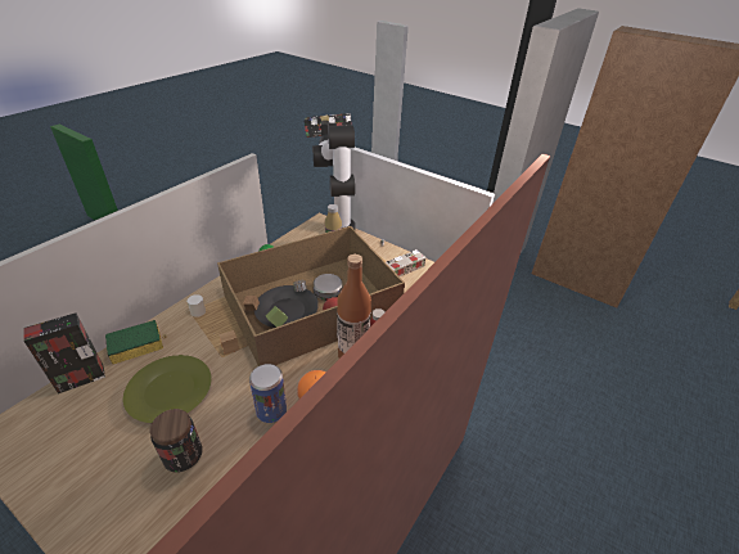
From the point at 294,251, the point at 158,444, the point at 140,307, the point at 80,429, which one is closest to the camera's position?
the point at 158,444

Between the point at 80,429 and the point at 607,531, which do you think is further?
the point at 607,531

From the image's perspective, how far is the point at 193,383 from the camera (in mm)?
1038

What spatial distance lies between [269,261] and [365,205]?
51.1cm

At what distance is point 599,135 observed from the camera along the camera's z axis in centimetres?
211.5

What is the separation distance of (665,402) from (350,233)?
1.719 meters

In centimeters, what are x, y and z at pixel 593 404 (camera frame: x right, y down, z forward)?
(101.3, 57.7, 201.4)

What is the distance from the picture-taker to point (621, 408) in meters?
2.003

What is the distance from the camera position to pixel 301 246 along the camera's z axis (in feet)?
4.267

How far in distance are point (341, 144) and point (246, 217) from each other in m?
0.626

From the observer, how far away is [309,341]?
110.1 centimetres

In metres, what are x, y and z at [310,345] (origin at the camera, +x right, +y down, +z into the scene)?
(-0.146, 0.168, 1.112)

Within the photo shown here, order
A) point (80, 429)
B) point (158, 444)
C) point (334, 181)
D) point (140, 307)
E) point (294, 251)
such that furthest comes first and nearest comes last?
point (140, 307)
point (334, 181)
point (294, 251)
point (80, 429)
point (158, 444)

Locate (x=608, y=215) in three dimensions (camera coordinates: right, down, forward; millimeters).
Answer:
(1234, -319, 2280)

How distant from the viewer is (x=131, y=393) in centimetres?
100.2

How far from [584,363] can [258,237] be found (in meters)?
1.668

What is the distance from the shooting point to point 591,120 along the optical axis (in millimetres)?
2100

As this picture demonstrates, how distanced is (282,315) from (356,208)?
0.673 m

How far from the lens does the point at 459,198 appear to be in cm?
139.8

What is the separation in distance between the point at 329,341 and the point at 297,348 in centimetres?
8.8

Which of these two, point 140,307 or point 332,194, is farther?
point 140,307

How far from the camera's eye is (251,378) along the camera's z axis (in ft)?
2.985
